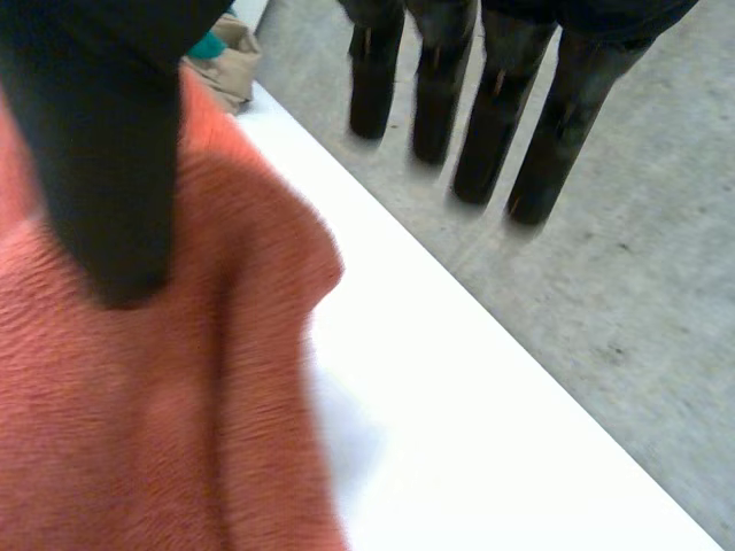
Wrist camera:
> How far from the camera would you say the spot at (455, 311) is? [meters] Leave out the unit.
0.531
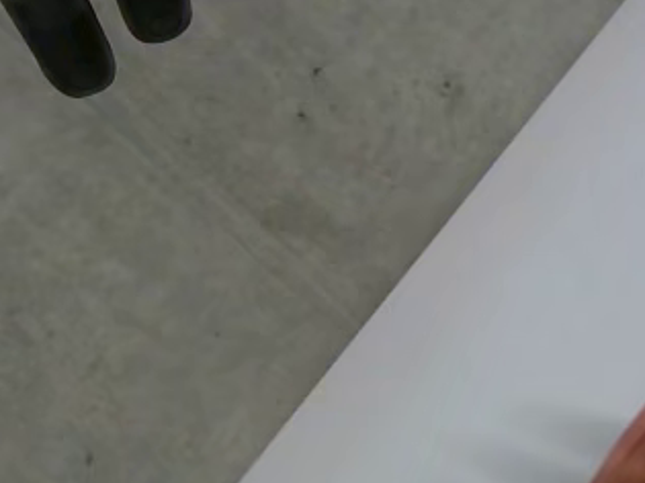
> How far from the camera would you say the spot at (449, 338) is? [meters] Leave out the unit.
0.490
